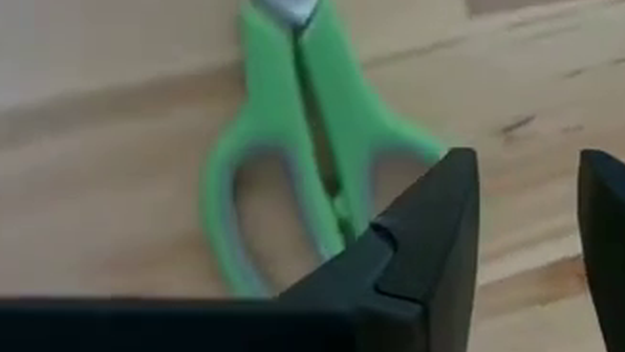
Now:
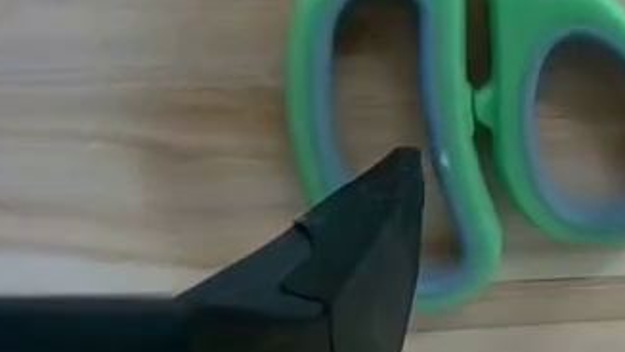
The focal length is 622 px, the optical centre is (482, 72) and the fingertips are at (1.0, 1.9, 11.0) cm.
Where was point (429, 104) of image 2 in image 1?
[305, 214]
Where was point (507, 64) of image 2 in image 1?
[349, 177]
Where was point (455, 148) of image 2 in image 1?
[326, 237]
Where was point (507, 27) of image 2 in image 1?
[341, 156]
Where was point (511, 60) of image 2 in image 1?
[350, 174]
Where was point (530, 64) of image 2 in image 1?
[363, 173]
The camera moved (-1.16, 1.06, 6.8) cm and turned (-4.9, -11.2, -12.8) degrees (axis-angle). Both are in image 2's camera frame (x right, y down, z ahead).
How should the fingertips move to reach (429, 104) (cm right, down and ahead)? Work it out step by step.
In image 1: (305, 214)
Lens distortion: small
With the camera's turn undone = (305, 214) rotated by (4.9, 11.2, 12.8) degrees = (412, 128)
Disparity in y = 128 - 104 = 24 px
Pixels from centre = 128 - 72 = 56 px
Depth = (focal length * move down - pixels from centre * move ahead) / disparity = (622 * 1.06 - 56 * 6.8) / 24 = (659.32 - 380.8) / 24 = 278.52 / 24 = 11.6 cm
Right of the camera = (x - centre x) * depth / focal length = (429 - 482) * 11.6 / 622 = -1.0 cm
Down from the camera = (y - centre y) * depth / focal length = (104 - 72) * 11.6 / 622 = 0.6 cm
Offset = (right, down, depth) - fingertips = (-1.0, 0.6, 11.6) - (1.0, 1.9, 11.0) = (-2.0, -1.3, 0.6) cm
If I closed now, would that point be between the fingertips? maybe
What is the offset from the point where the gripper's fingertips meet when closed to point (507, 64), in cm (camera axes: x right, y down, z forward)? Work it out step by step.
In image 1: (349, 177)
Lens distortion: small
With the camera's turn undone = (349, 177) rotated by (4.9, 11.2, 12.8) degrees = (459, 104)
Disparity in x = 459 - 507 = -48 px
Pixels from centre = 459 - 482 = -23 px
Depth = (focal length * move right - pixels from centre * move ahead) / disparity = (622 * (-1.16) - (-23) * 6.8) / (-48) = (-721.52 - (-156.4)) / (-48) = -565.12 / (-48) = 11.8 cm
Right of the camera = (x - centre x) * depth / focal length = (507 - 482) * 11.8 / 622 = 0.5 cm
Down from the camera = (y - centre y) * depth / focal length = (64 - 72) * 11.8 / 622 = -0.2 cm
Offset = (right, down, depth) - fingertips = (0.5, -0.2, 11.8) - (1.0, 1.9, 11.0) = (-0.5, -2.1, 0.8) cm
If I closed now, would that point be between the fingertips? maybe
